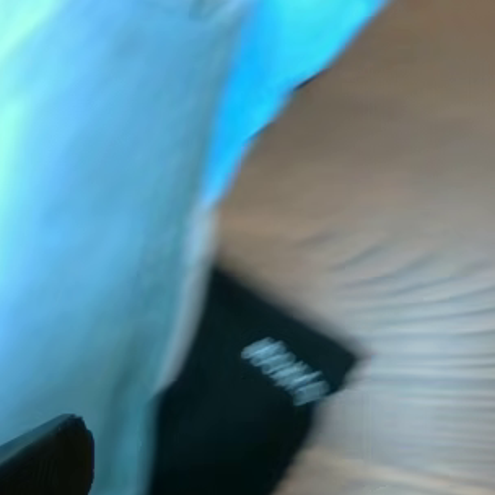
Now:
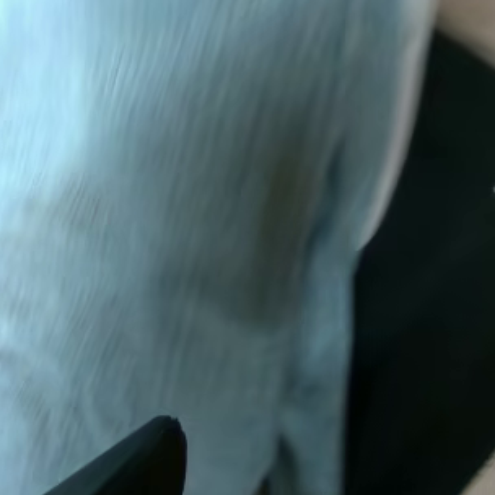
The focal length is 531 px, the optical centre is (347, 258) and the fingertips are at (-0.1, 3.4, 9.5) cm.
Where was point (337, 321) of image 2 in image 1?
[138, 439]
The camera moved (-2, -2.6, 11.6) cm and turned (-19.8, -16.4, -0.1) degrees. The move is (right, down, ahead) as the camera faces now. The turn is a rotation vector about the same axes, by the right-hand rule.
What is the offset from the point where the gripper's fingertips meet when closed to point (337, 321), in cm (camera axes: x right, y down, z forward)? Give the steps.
Same point in image 1: (138, 439)
Lens distortion: small
With the camera's turn undone = (138, 439) rotated by (19.8, 16.4, 0.1) degrees = (307, 242)
Shift in y = 242 - 321 = -79 px
Pixels from centre = 242 - 258 = -16 px
Depth = (focal length × move down - pixels from centre × move ahead) / shift = (531 × (-2.6) - (-16) × 11.6) / (-79) = (-1380.6 - (-185.6)) / (-79) = -1195 / (-79) = 15.1 cm
Right of the camera = (x - centre x) × depth / focal length = (337 - 347) × 15.1 / 531 = -0.3 cm
Down from the camera = (y - centre y) × depth / focal length = (321 - 258) × 15.1 / 531 = 1.8 cm
From the fingertips = (right, down, depth) - fingertips = (-0.3, 1.8, 15.1) - (-0.1, 3.4, 9.5) = (-0.2, -1.6, 5.6) cm
Is that point where the fingertips would close? no
